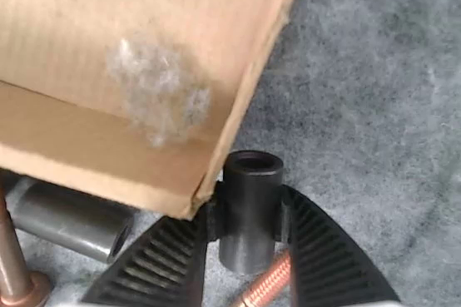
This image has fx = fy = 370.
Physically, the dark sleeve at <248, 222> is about 39 millimeters in length.
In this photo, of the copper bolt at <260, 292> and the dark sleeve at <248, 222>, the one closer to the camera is the dark sleeve.
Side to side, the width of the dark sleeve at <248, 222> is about 21 millimeters.
